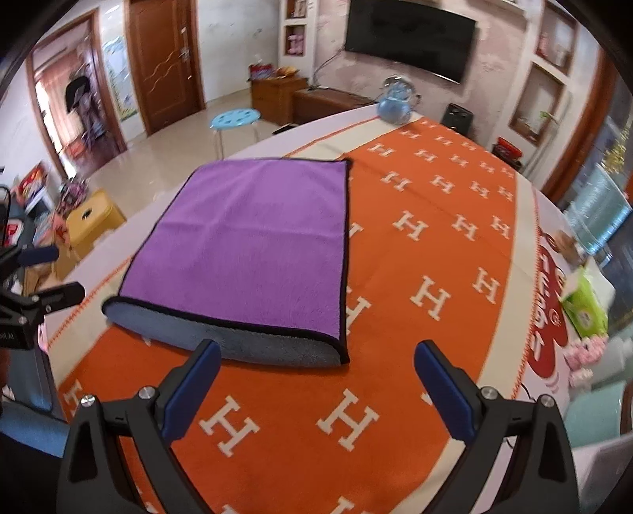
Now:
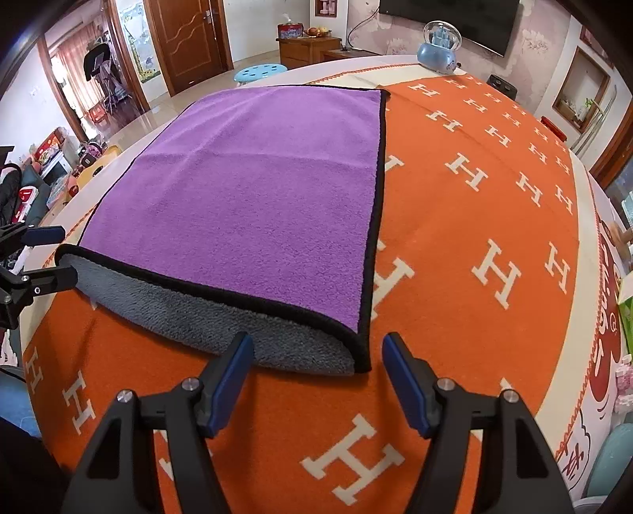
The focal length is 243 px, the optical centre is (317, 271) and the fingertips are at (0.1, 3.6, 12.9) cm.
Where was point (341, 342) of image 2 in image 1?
[332, 346]
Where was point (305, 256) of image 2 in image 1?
[304, 301]
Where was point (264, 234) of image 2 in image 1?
[277, 288]
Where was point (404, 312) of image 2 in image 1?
[366, 328]
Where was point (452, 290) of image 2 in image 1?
[396, 312]
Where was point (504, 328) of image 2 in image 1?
[436, 332]
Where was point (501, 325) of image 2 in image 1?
[434, 330]
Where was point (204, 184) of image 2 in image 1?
[227, 252]
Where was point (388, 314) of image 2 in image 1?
[356, 330]
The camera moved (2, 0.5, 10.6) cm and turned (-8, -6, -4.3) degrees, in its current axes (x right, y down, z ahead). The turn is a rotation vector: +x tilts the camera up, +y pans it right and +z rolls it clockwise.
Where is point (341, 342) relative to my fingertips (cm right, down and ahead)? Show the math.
In image 1: (332, 346)
Lens distortion: small
With the camera's turn undone = (332, 346) rotated by (8, 6, 4.3) degrees = (353, 313)
Shift in y = 313 - 342 = -29 px
Pixels from centre = 313 - 271 = 42 px
Depth = (focal length × move down - pixels from centre × move ahead) / shift = (243 × 0.5 - 42 × 10.6) / (-29) = (121.5 - 445.2) / (-29) = -323.7 / (-29) = 11.2 cm
Right of the camera ≈ 1.2 cm
Down from the camera ≈ 3.4 cm
Offset = (right, down, depth) - fingertips = (1.2, 3.4, 11.2) - (0.1, 3.6, 12.9) = (1.1, -0.2, -1.7) cm
Would closing now pinch that exact spot? yes
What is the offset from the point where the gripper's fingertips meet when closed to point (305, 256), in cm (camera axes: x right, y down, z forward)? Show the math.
In image 1: (304, 301)
Lens distortion: small
With the camera's turn undone = (304, 301) rotated by (8, 6, 4.3) degrees = (329, 267)
Shift in x = 329 - 305 = 24 px
Pixels from centre = 329 - 317 = 12 px
Depth = (focal length × move right - pixels from centre × move ahead) / shift = (243 × 2 - 12 × 10.6) / 24 = (486 - 127.2) / 24 = 358.8 / 24 = 15.0 cm
Right of the camera = (x - centre x) × depth / focal length = (305 - 317) × 15.0 / 243 = -0.7 cm
Down from the camera = (y - centre y) × depth / focal length = (256 - 271) × 15.0 / 243 = -0.9 cm
Offset = (right, down, depth) - fingertips = (-0.7, -0.9, 15.0) - (0.1, 3.6, 12.9) = (-0.8, -4.5, 2.1) cm
Would closing now pinch that exact spot? no
